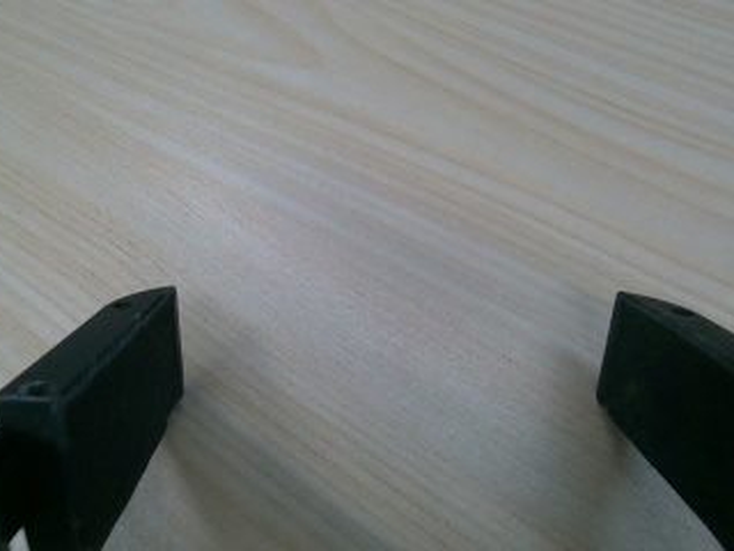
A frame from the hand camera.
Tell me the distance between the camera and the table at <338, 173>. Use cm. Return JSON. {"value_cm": 12.8}
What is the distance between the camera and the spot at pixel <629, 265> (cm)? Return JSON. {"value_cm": 11.9}
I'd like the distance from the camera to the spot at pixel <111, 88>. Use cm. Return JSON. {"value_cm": 13.9}
